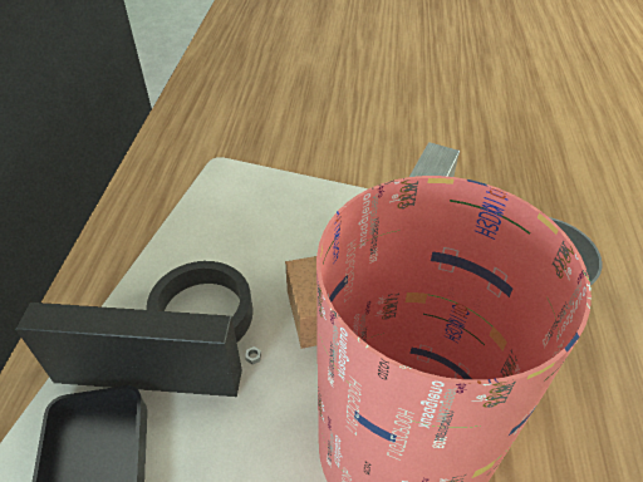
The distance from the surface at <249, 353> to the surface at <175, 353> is 87 millimeters.
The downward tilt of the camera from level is 47°.
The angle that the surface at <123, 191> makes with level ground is 0°.
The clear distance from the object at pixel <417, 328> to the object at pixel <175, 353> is 75 millimeters.
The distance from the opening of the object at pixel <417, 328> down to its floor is 215 millimeters.
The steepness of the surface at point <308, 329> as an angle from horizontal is 90°.
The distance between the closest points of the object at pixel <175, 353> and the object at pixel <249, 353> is 9 millimeters.
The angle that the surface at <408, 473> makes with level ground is 90°.
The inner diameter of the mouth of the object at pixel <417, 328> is 132 millimeters.
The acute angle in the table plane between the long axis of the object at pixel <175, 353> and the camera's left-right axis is 5°.
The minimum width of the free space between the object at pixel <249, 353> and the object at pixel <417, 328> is 74 millimeters.
